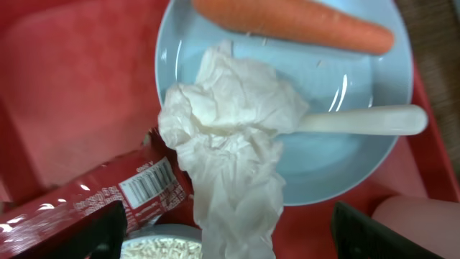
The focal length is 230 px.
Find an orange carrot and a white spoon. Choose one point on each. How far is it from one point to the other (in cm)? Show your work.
Orange carrot: pixel (302, 21), depth ≈ 15.6 cm
White spoon: pixel (397, 119), depth ≈ 16.0 cm
Offset in the image plane ≈ 9.4 cm
Depth offset = 16.0 − 15.6 = 0.4 cm
Distance = √(offset in the image plane² + depth offset²) = √(9.4² + 0.4²) = 9.4 cm
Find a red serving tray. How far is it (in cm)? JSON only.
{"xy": [414, 173], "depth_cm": 19.6}
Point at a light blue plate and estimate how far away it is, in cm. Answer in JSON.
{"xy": [343, 80], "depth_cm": 18.2}
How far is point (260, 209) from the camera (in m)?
0.112
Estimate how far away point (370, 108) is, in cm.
16.1
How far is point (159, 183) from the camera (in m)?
0.135
